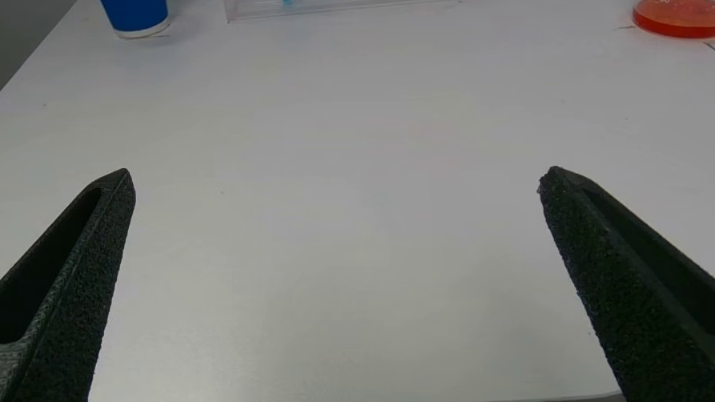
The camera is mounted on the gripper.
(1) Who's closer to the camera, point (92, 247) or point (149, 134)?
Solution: Out of point (92, 247) and point (149, 134), closest to the camera is point (92, 247).
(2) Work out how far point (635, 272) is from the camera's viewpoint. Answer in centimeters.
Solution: The range from the camera to point (635, 272) is 9.3cm.
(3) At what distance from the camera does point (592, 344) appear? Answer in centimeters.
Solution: Looking through the camera, point (592, 344) is about 24.2cm away.
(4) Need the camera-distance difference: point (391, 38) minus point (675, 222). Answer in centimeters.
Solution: The extra depth of point (391, 38) over point (675, 222) is 18.6cm.
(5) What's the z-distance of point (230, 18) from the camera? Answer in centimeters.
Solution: Measured from the camera, point (230, 18) is 53.5cm away.
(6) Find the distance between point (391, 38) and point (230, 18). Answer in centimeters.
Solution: Measured point to point, point (391, 38) and point (230, 18) are 17.9cm apart.
